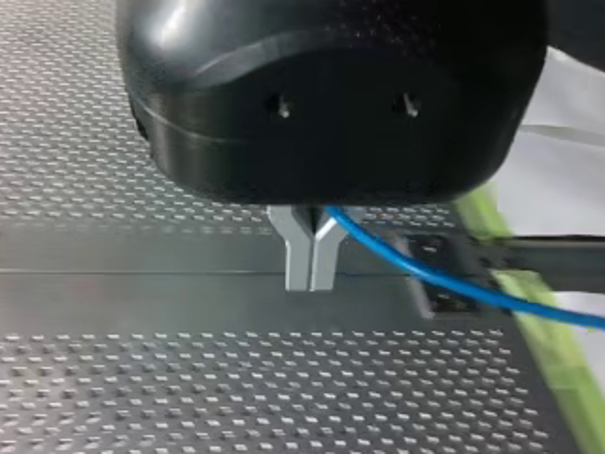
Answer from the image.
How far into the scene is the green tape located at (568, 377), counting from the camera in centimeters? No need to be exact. 55
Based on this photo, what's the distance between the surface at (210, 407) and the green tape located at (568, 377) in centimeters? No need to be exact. 33
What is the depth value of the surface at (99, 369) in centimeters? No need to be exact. 46
